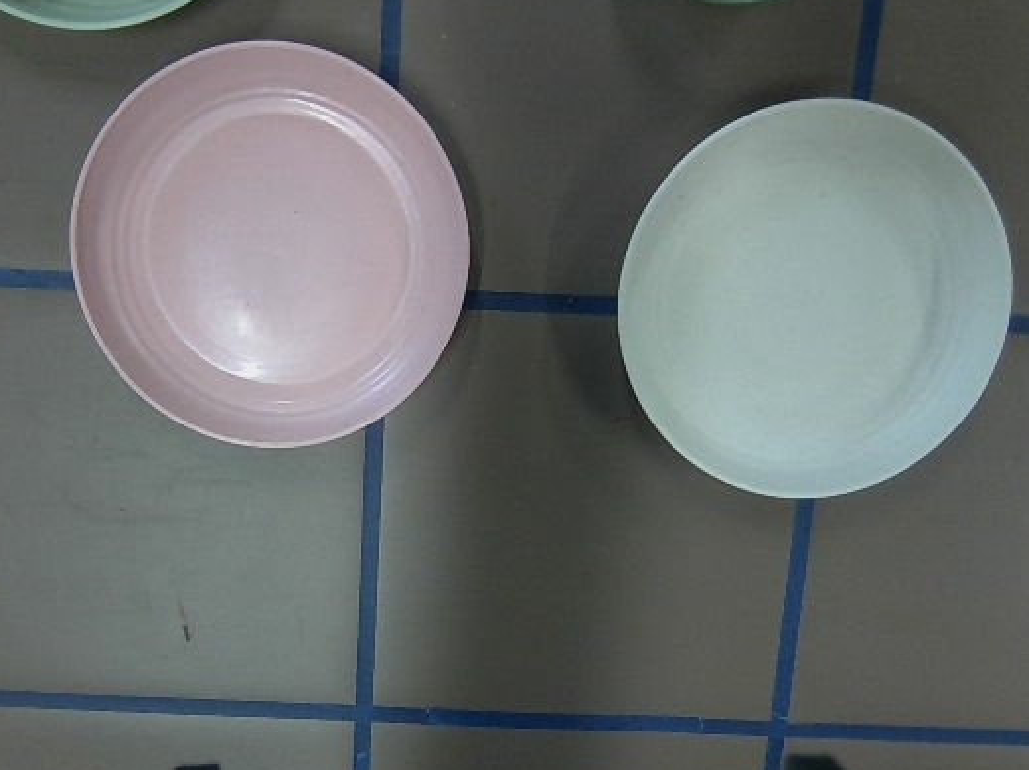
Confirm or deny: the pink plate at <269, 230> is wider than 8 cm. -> yep
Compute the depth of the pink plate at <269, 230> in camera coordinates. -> about 479 mm
